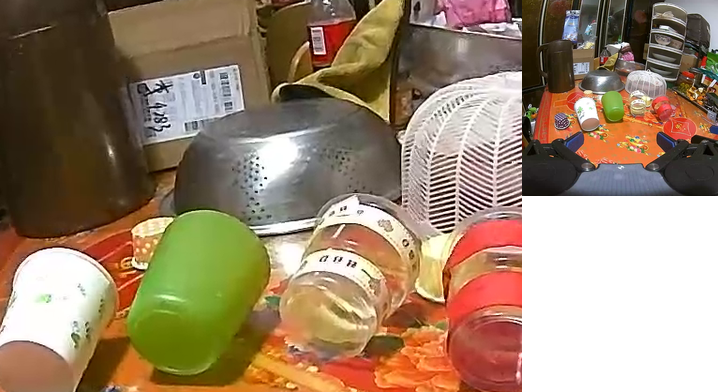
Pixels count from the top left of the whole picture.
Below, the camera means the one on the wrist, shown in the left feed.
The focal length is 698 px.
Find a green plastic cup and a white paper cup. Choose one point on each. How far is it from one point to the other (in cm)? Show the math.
Green plastic cup: at (198, 291), depth: about 38.3 cm
White paper cup: at (53, 324), depth: about 37.3 cm
Difference across the image: about 8.4 cm
Depth difference = 38.3 - 37.3 = 1.0 cm
Total distance = sqrt(difference across the image^2 + depth difference^2) = sqrt(8.4^2 + 1.0^2) = 8.5 cm
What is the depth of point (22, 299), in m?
0.386
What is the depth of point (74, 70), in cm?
63.4
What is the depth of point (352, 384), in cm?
37.5
